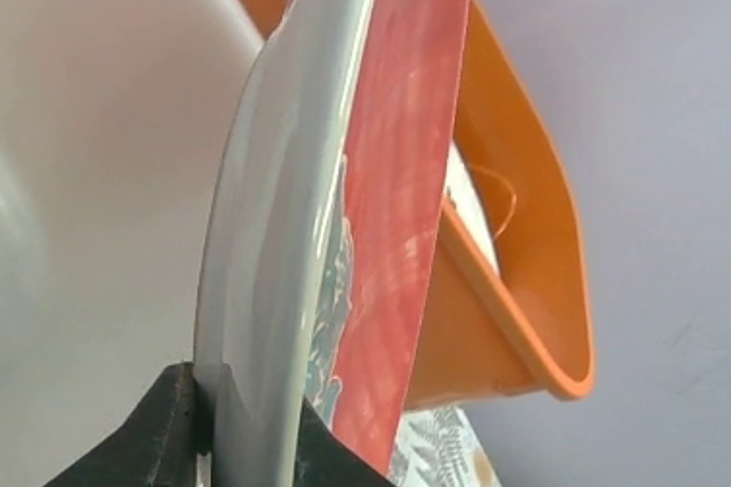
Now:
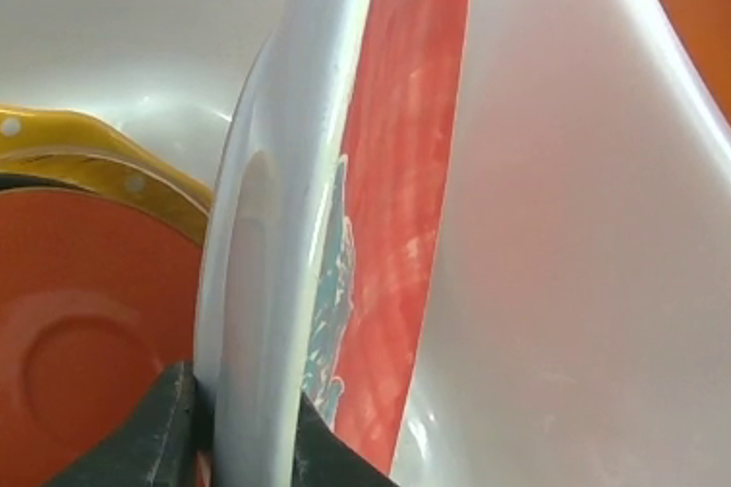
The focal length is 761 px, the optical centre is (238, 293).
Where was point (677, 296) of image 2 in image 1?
[186, 83]
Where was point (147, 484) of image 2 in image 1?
on the gripper
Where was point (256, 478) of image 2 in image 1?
moved
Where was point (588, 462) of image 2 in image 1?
[138, 221]
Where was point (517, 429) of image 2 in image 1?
[87, 205]
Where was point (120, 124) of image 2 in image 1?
out of view
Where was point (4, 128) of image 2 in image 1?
out of view
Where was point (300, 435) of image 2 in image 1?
on the gripper
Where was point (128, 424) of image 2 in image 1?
on the gripper
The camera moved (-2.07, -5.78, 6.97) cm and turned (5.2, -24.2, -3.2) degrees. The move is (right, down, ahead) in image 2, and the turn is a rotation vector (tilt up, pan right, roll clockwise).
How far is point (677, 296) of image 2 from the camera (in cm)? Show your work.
Match in image 1: (186, 83)
Lens distortion: small
Corrected for the turn = (186, 83) rotated by (-5.2, 24.2, 3.2) degrees = (528, 152)
Disparity in x = 528 - 677 = -149 px
Pixels from centre = 528 - 238 = 290 px
Depth = (focal length * move right - pixels from centre * move ahead) / disparity = (761 * (-2.07) - 290 * 6.97) / (-149) = (-1575.27 - 2021.3) / (-149) = -3596.57 / (-149) = 24.1 cm
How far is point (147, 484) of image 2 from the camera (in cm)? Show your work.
Match in image 1: it moves with the camera, so can't triangulate
Depth by eye ≈ 8.7 cm
